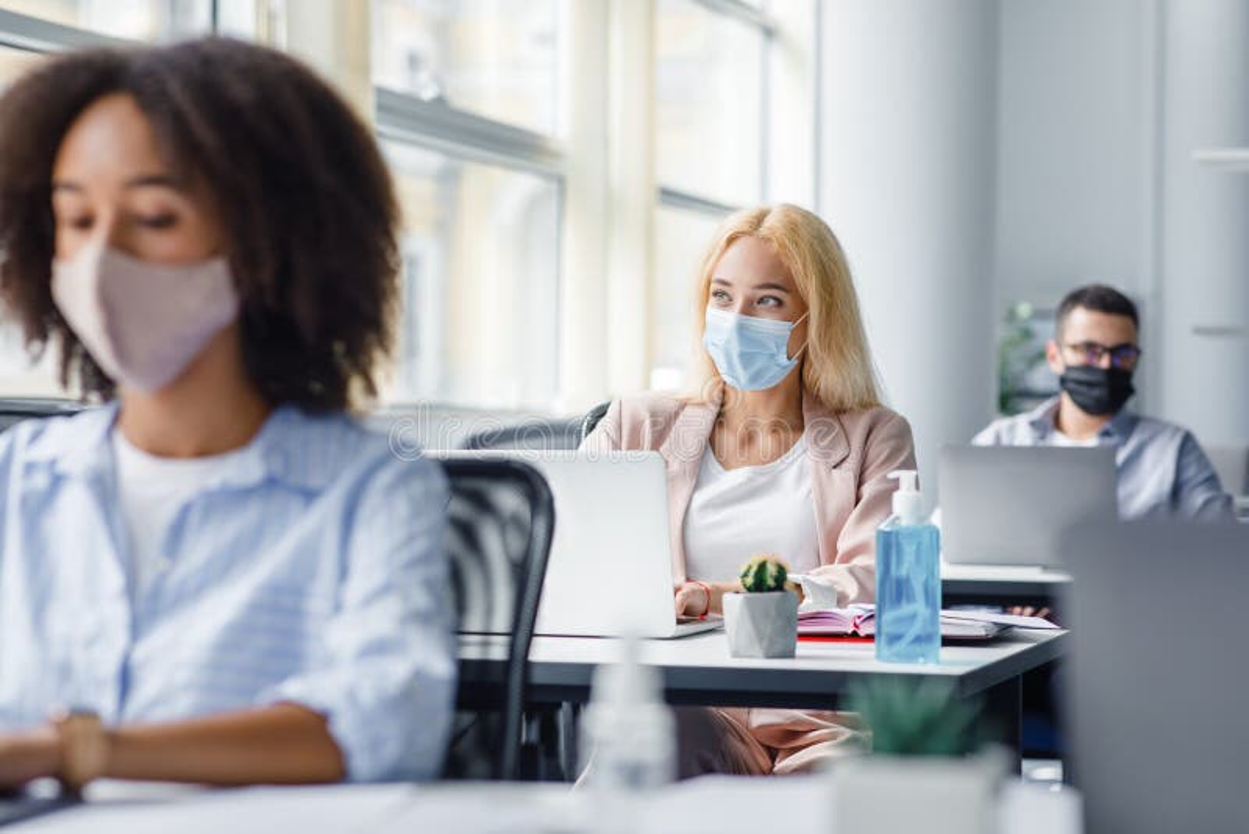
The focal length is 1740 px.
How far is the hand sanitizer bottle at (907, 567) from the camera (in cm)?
206.4
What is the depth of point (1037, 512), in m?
3.645
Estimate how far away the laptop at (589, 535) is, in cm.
220.1
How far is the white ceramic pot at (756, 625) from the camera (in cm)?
207.8
